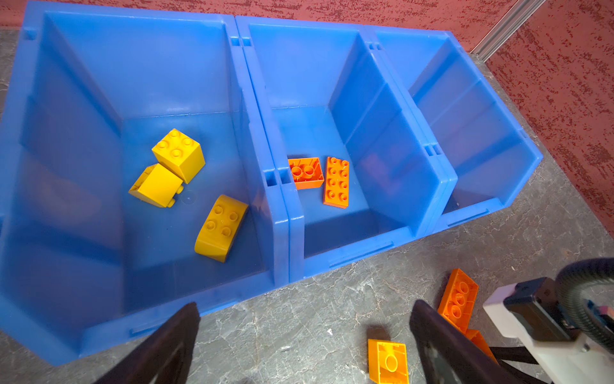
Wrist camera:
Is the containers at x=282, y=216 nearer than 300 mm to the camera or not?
yes

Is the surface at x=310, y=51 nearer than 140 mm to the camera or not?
no

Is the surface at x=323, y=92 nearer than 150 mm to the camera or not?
no

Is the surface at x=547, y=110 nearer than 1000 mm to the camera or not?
yes

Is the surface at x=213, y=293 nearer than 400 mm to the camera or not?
yes

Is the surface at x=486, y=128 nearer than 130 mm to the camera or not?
no

